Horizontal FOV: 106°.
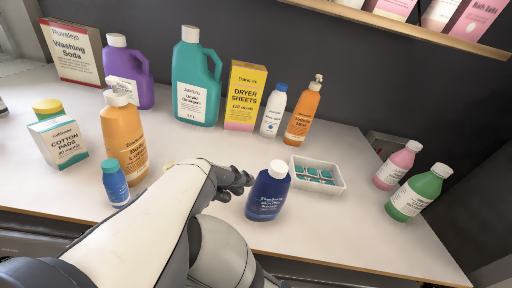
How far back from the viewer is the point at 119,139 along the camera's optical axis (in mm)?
397

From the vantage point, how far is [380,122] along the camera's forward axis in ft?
3.447

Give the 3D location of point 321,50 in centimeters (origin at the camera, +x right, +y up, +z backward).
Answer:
(28.6, 40.9, -85.6)

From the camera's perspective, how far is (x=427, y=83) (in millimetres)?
921

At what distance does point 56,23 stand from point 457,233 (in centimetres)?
226.2

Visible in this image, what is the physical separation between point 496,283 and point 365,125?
744 mm

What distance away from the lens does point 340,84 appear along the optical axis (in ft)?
3.084

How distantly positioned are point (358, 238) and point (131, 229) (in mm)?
583

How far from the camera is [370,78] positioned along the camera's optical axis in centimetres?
91.8

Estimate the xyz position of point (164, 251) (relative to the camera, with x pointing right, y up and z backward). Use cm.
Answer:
(-3.3, -3.8, -7.0)

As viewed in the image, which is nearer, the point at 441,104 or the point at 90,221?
the point at 90,221

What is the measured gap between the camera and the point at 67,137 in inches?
18.20

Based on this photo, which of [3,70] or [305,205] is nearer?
[305,205]

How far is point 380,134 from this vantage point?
41.96 inches

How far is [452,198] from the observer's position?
1.301m

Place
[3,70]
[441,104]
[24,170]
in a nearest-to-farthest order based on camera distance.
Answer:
[24,170], [3,70], [441,104]

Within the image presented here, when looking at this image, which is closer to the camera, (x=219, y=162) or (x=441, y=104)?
(x=219, y=162)

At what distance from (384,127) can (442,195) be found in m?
0.805

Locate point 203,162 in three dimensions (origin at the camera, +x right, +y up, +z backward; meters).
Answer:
(-0.036, -0.013, -0.133)

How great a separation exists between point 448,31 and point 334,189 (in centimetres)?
52.1

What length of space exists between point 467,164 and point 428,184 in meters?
1.082

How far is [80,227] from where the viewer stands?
48.9 cm

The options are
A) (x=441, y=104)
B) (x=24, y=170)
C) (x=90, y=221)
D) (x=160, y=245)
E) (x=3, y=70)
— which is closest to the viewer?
(x=160, y=245)
